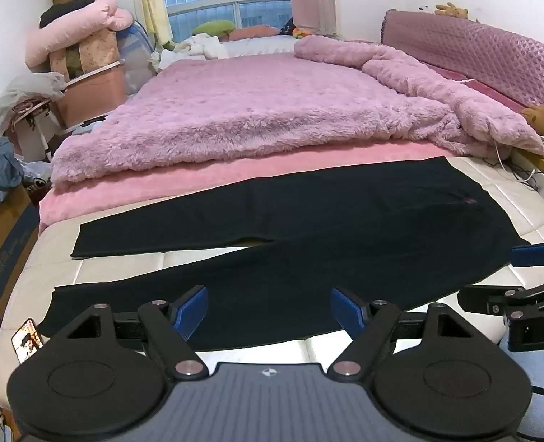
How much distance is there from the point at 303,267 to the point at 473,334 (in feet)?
1.080

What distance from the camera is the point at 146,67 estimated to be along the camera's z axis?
181.0 centimetres

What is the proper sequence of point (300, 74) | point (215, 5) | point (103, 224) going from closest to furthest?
point (103, 224) → point (300, 74) → point (215, 5)

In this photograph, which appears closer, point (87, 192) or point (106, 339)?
point (106, 339)

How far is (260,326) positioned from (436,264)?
0.288 m

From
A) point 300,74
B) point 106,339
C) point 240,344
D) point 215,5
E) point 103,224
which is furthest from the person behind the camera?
point 215,5

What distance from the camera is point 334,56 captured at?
1468 millimetres

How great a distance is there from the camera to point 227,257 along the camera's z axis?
0.408m

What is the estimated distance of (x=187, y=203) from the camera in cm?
53.2

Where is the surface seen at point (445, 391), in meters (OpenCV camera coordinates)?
(0.042, 0.040, 0.044)

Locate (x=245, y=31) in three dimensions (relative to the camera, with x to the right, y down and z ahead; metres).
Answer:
(-0.250, -1.846, 2.126)

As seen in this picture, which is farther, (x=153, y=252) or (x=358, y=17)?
(x=358, y=17)

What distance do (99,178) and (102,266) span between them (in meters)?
0.293

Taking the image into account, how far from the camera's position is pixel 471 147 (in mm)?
619

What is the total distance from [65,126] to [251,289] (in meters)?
2.108

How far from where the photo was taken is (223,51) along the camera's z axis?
189.6 centimetres

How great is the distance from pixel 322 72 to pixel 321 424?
147.8 centimetres

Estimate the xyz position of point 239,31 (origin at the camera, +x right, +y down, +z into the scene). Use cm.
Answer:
(-30.6, -185.4, 212.4)

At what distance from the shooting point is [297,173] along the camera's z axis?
577 mm

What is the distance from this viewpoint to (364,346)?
0.067m

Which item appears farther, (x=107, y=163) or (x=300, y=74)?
(x=300, y=74)

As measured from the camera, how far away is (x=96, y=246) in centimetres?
46.1

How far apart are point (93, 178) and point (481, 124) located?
3.496 feet
